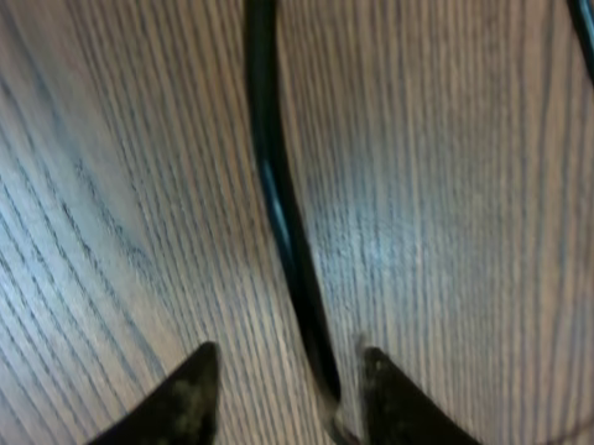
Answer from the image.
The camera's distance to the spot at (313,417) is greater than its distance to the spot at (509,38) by 0.04 meters.
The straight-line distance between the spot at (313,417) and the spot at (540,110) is 0.14 meters.
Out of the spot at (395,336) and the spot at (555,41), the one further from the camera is the spot at (395,336).
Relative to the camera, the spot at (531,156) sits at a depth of 0.14 meters.
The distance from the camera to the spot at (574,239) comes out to 0.15 meters.
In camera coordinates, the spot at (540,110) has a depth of 0.13 meters.
